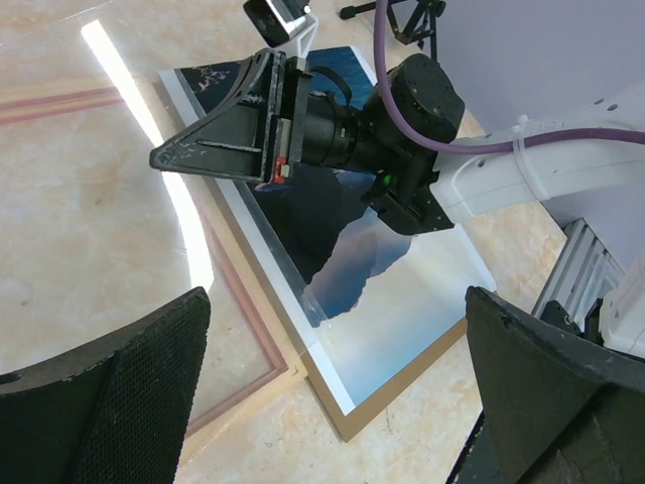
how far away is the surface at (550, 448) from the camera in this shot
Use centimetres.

8.7 cm

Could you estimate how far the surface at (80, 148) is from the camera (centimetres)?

39.4 cm

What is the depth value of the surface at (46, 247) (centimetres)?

35.5 cm

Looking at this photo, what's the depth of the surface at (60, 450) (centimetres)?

7.0 cm

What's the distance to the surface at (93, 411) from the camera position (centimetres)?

7.9 cm

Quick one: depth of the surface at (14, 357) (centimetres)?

32.1 cm

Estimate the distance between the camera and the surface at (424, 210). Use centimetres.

39.2 cm

